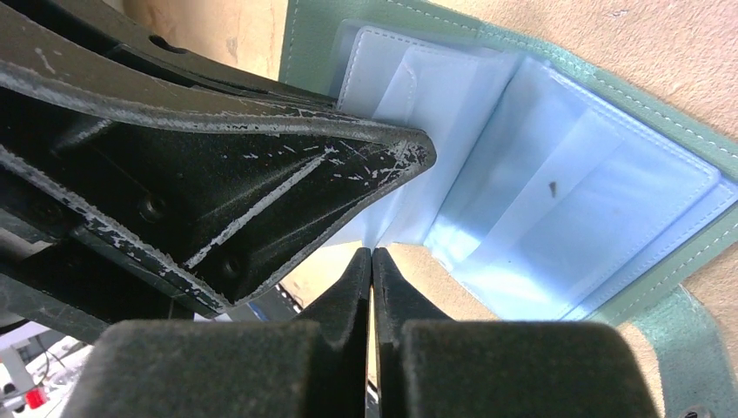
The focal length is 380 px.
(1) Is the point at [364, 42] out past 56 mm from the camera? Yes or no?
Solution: yes
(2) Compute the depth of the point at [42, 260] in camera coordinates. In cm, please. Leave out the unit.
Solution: 8.7
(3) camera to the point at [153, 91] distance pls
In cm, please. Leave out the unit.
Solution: 8.1
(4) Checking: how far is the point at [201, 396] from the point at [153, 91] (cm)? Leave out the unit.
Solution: 7.4
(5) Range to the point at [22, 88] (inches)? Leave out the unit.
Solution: 2.6
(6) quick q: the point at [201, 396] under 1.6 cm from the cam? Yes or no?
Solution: no
